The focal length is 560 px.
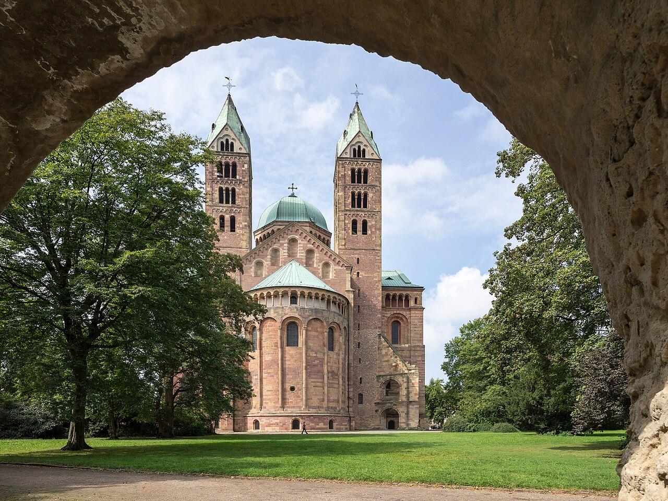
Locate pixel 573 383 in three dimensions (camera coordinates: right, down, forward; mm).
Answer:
(9699, 5394, 22688)

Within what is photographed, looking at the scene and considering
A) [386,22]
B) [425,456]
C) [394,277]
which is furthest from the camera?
[394,277]

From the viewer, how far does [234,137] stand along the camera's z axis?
58938 mm

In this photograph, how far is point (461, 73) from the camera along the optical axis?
4.12 meters

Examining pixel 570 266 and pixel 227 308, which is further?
pixel 227 308

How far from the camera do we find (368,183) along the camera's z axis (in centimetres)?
5869

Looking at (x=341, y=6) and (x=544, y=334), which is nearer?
(x=341, y=6)

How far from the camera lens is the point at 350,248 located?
5638 cm

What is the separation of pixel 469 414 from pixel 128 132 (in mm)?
39423

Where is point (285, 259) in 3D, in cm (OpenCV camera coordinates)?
(-442, 85, 5075)

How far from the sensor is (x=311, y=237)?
51.5 metres

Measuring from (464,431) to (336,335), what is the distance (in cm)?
1254

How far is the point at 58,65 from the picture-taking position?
4.55 metres

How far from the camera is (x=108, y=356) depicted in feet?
63.5

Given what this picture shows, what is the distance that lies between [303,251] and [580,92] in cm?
4830

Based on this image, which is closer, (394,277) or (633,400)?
(633,400)

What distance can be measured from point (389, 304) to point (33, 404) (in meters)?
37.9

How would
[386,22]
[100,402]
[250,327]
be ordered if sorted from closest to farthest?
[386,22]
[100,402]
[250,327]

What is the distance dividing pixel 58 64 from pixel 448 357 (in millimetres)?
66548

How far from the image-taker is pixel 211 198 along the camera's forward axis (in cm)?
5647

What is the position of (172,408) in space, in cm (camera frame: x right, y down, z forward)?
(-928, 905, 3216)

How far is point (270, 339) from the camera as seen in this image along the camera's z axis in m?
44.0

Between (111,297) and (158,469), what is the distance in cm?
564
